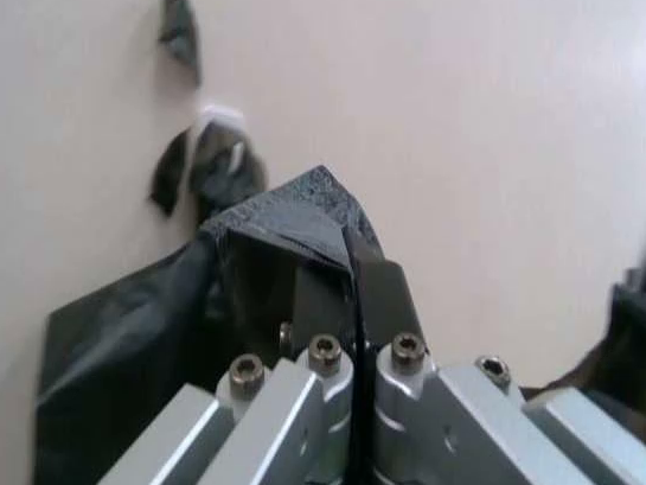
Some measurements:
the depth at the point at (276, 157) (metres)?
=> 0.422 m.
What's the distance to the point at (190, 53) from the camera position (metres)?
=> 0.329 m.
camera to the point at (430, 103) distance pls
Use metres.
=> 0.613 m.
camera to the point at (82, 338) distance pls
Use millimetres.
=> 267 mm.
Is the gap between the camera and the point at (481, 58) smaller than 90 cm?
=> Yes.
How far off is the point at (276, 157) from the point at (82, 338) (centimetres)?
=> 23.2 cm.
